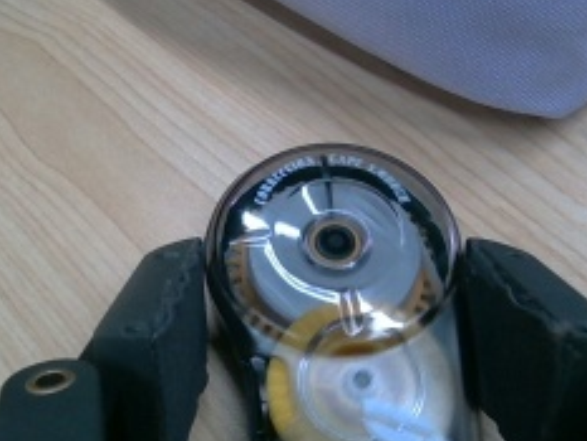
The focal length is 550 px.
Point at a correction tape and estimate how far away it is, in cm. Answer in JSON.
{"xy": [331, 230], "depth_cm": 9.2}
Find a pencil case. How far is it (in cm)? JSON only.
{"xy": [522, 26], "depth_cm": 11.7}
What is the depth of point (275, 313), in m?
0.09
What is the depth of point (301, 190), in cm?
9.6
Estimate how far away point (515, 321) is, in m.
0.08
